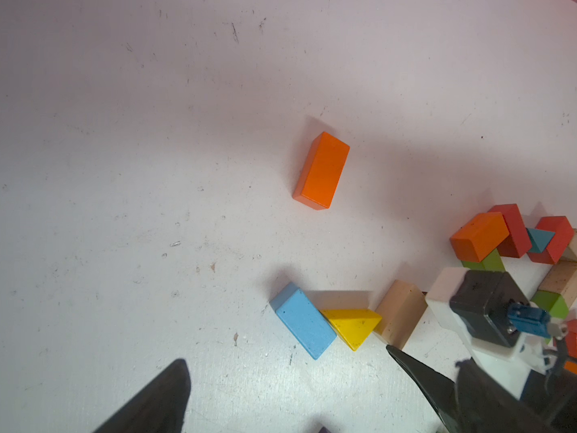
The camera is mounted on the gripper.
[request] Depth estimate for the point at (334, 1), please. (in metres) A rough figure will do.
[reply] Around 0.28 m.
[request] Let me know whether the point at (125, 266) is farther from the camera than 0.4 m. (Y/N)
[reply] N
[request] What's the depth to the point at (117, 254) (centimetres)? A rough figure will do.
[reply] Depth: 23 cm.
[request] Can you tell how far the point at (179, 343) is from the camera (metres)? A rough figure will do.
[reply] Looks like 0.24 m.
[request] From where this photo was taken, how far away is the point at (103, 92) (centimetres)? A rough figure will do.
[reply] 23 cm or so.
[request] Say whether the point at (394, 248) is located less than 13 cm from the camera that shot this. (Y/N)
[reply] N
